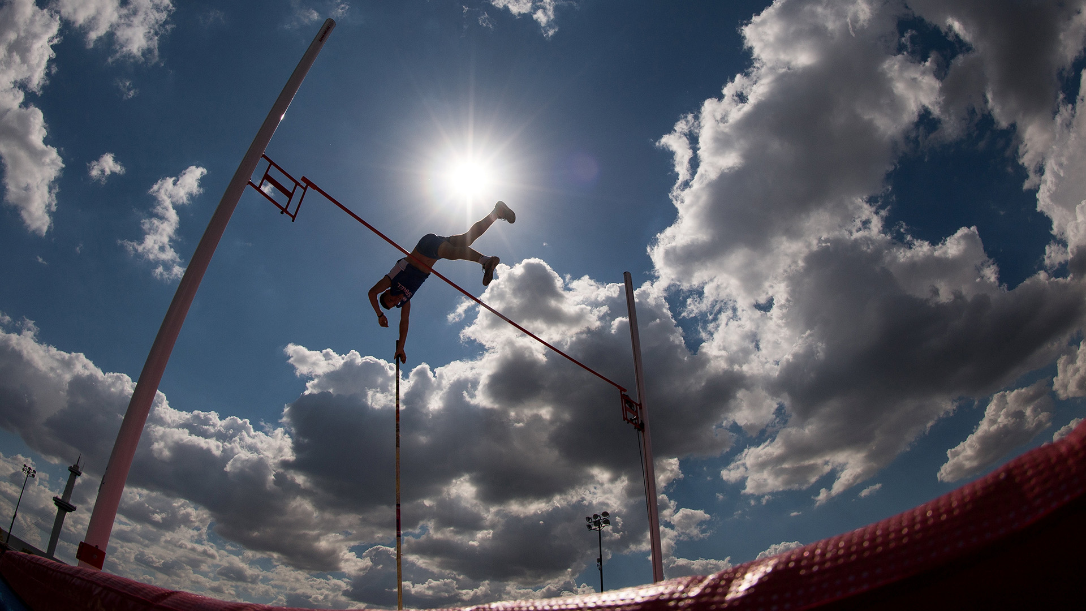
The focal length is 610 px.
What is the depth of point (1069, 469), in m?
1.392
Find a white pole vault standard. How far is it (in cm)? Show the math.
Pixel: (176, 319)
Edge pixels: (81, 563), (328, 20)
Apparent size = sqrt((328 - 81)**2 + (563 - 20)**2) = 597 px
Physical size ~ 399.8 cm
Depth = focal length * physical size / apparent size = 610 * 399.8 / 597 = 408.5 cm
